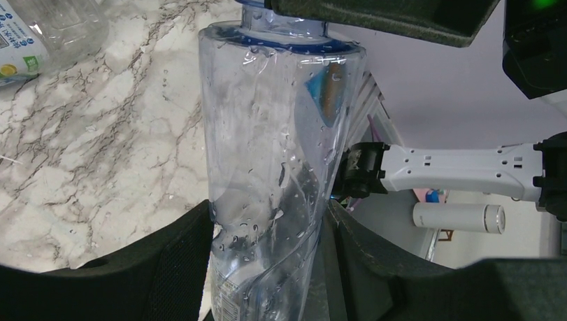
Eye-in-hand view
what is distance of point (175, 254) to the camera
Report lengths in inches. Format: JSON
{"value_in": 3.4}
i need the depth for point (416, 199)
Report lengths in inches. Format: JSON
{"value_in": 34.8}
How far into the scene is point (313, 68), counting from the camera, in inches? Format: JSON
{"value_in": 3.3}
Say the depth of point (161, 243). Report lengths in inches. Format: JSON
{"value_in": 3.5}
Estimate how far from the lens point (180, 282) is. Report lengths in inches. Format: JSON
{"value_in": 3.6}
